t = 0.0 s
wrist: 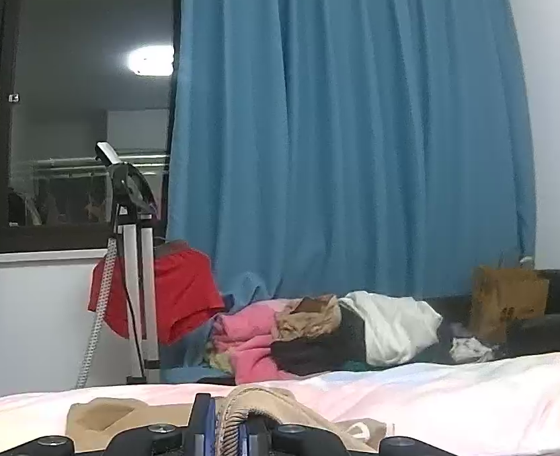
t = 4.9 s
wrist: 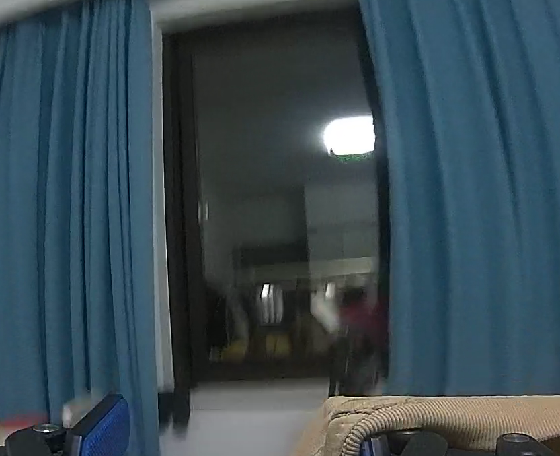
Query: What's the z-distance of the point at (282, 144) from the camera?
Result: 180cm
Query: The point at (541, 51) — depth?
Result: 154cm
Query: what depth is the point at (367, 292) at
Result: 165cm
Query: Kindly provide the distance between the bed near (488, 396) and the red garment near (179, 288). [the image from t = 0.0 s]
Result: 96cm
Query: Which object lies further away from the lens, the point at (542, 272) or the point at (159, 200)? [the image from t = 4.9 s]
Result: the point at (159, 200)
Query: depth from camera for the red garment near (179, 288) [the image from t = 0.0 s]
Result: 141cm
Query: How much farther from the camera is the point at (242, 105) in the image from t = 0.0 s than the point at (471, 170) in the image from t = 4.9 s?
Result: 29cm
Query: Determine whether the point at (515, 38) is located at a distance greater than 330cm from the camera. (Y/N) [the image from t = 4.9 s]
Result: N
